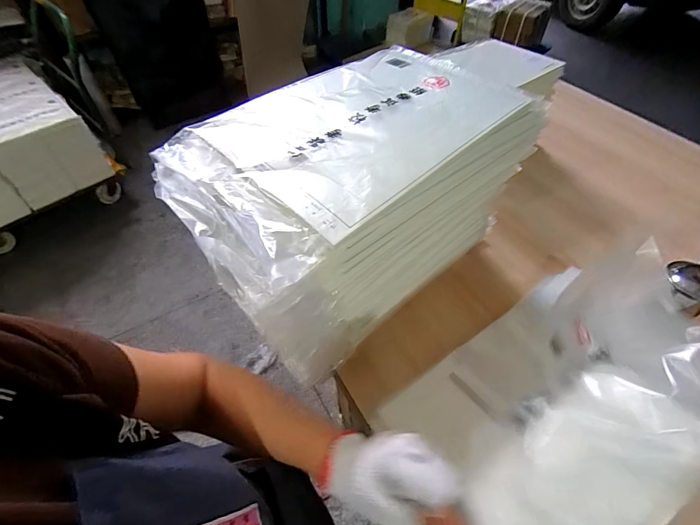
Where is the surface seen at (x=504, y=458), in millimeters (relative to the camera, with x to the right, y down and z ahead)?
(144, 182, 330)

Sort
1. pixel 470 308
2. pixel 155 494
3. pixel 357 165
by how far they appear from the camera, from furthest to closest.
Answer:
1. pixel 470 308
2. pixel 357 165
3. pixel 155 494

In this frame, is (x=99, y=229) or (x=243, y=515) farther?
(x=99, y=229)

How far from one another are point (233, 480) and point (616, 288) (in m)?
0.426

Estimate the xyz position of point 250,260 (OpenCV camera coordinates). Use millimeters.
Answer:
(-101, -2, 363)

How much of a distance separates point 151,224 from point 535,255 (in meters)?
1.998

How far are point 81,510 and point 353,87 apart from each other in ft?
1.723

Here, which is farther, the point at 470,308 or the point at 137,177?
the point at 137,177

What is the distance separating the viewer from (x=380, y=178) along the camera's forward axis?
0.392 metres

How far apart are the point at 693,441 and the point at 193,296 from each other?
176.2cm

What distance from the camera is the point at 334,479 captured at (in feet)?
1.051

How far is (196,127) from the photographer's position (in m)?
0.465

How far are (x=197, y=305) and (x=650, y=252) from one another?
168.3 cm

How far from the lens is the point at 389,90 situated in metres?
0.509

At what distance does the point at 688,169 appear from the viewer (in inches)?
34.00

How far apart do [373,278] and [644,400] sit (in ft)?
0.979

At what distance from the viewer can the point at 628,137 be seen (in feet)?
2.971

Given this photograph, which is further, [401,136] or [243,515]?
[401,136]

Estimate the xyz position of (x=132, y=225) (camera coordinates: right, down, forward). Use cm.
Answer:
(-122.4, -20.7, 200.3)

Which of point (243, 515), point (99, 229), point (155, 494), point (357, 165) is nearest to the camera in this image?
point (155, 494)

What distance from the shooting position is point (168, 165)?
1.399 ft

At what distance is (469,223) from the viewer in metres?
0.635

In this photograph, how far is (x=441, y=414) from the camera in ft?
1.757
